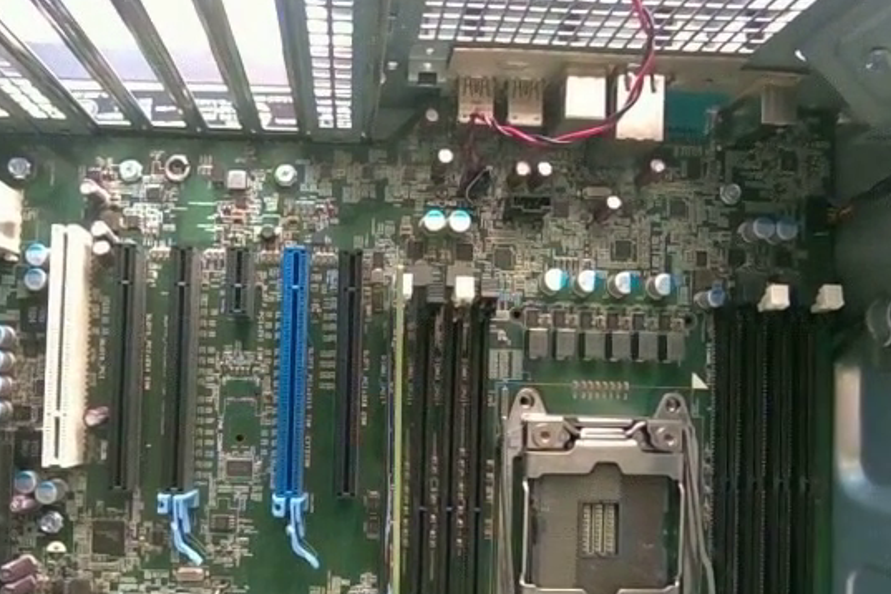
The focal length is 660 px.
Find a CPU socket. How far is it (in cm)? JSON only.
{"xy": [601, 541], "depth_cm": 24.5}
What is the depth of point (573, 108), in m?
0.22
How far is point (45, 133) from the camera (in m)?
0.25
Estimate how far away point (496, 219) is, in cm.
25.0
